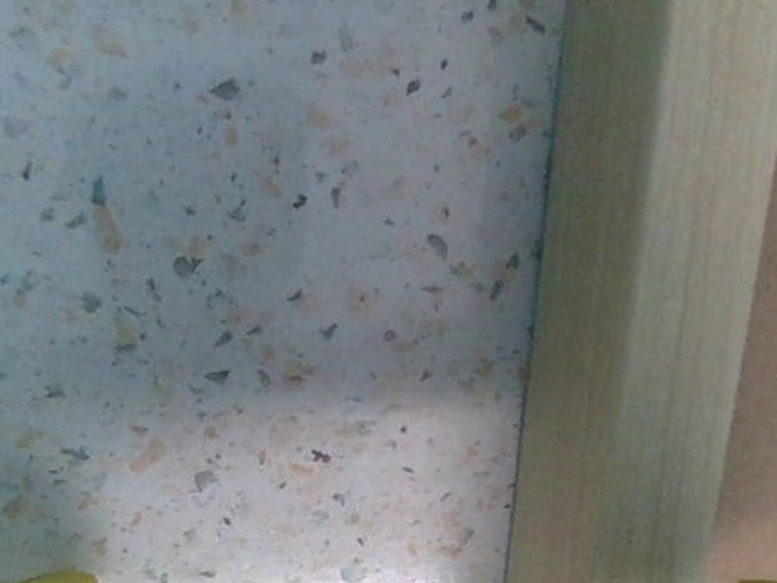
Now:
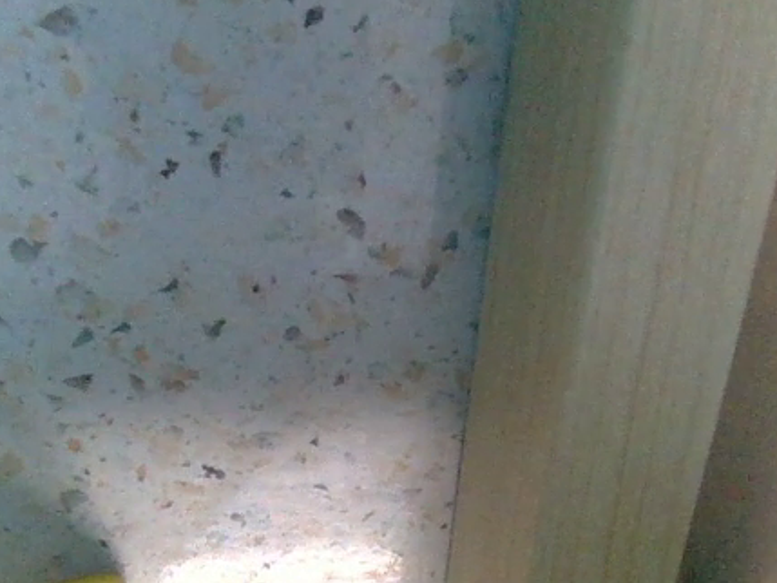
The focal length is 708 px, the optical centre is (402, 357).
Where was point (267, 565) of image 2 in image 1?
[360, 542]
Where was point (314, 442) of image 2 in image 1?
[403, 430]
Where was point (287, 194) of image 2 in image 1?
[389, 222]
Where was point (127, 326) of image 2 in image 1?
[259, 329]
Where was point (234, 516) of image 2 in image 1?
[336, 496]
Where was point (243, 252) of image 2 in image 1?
[353, 269]
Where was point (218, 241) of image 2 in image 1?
[334, 260]
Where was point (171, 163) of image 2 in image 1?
[301, 198]
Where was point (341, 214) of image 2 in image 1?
[429, 238]
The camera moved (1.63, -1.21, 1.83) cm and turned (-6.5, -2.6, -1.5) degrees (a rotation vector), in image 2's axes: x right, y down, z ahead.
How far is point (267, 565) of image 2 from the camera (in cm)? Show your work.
In image 1: (360, 542)
Lens distortion: small
Corrected for the turn = (360, 542) rotated by (6.5, 2.6, 1.5) degrees = (389, 457)
Disparity in x = 389 - 267 = 122 px
Pixels from centre = 389 - 402 = -13 px
Depth = (focal length * move right - pixels from centre * move ahead) / disparity = (708 * 1.63 - (-13) * 1.83) / 122 = (1154.04 - (-23.79)) / 122 = 1177.83 / 122 = 9.7 cm
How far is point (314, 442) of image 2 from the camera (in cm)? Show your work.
In image 1: (403, 430)
Lens distortion: small
Corrected for the turn = (403, 430) rotated by (6.5, 2.6, 1.5) degrees = (434, 350)
Disparity in x = 434 - 314 = 120 px
Pixels from centre = 434 - 402 = 32 px
Depth = (focal length * move right - pixels from centre * move ahead) / disparity = (708 * 1.63 - 32 * 1.83) / 120 = (1154.04 - 58.56) / 120 = 1095.48 / 120 = 9.1 cm
